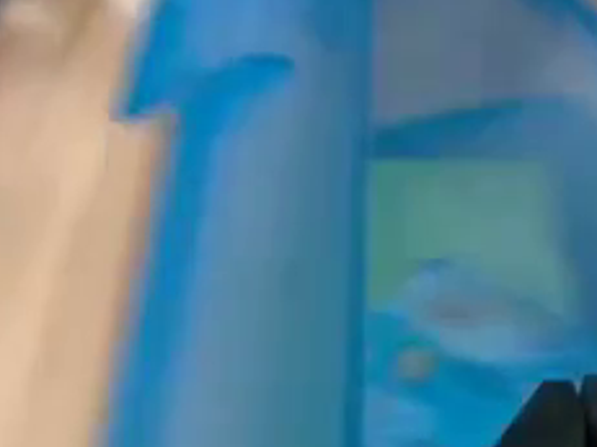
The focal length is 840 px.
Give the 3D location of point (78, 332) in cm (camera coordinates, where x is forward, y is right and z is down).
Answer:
(34.1, -8.0, 4.2)

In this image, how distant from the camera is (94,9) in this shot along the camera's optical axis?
1.666 ft

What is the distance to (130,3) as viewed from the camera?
0.497 m

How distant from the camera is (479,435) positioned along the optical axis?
0.196m

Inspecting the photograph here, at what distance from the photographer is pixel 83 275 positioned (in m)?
0.362

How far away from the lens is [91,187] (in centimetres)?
39.8

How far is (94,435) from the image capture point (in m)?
0.305

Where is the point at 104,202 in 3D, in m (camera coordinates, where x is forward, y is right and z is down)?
(0.388, -0.079, -0.008)

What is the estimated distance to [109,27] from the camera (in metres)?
0.489

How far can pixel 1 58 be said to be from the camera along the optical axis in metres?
0.503

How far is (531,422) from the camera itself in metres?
0.084

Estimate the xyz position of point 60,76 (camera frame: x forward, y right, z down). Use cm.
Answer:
(47.1, -11.6, -7.4)
